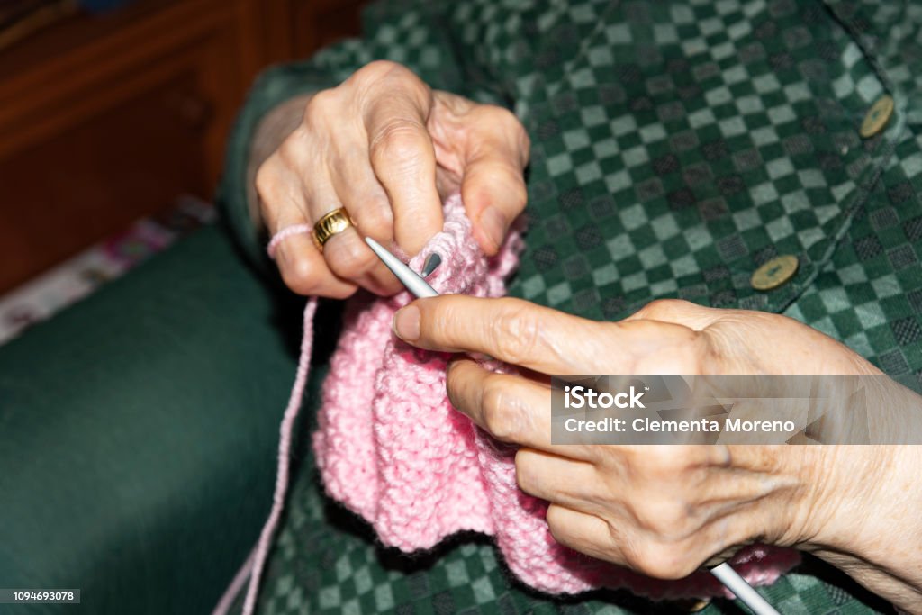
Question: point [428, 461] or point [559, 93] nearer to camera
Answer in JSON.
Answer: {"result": "point [428, 461]"}

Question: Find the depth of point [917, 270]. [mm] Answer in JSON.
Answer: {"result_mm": 424}

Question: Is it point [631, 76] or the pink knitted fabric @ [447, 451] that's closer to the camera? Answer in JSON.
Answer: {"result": "pink knitted fabric @ [447, 451]"}

